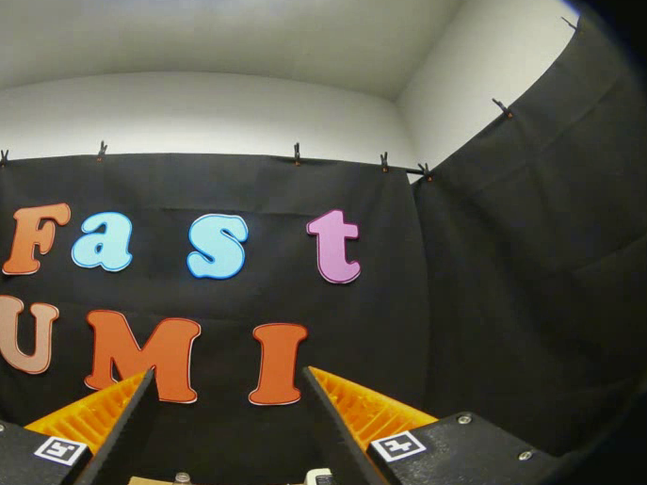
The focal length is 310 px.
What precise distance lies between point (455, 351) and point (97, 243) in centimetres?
125.4

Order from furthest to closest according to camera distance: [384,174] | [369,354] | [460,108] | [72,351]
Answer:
1. [460,108]
2. [384,174]
3. [369,354]
4. [72,351]

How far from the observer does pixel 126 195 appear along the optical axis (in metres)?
0.801

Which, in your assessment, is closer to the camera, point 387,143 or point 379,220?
point 379,220

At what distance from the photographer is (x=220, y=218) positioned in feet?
2.889

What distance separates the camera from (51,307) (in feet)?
1.921

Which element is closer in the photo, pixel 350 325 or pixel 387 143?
pixel 350 325

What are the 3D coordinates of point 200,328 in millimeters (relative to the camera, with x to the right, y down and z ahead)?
(-326, 273, 746)

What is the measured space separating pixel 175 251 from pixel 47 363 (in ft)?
1.899

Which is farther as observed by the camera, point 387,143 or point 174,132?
point 387,143

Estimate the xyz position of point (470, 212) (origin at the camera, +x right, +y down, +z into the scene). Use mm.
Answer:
(587, -125, 1078)

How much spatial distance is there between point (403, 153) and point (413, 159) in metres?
0.109

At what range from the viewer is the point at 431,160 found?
2.268 m

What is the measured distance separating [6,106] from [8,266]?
1.936m

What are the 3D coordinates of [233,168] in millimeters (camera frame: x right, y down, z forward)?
(-304, -298, 987)

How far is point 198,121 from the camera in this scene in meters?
1.740

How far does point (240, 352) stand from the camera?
778 millimetres

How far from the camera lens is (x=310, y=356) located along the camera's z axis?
837mm

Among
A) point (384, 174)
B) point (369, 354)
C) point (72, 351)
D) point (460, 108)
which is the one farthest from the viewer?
point (460, 108)

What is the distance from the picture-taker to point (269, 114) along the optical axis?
6.600 feet

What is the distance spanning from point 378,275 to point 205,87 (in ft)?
6.493

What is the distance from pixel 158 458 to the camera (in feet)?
1.882

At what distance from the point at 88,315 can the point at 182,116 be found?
165.3 centimetres
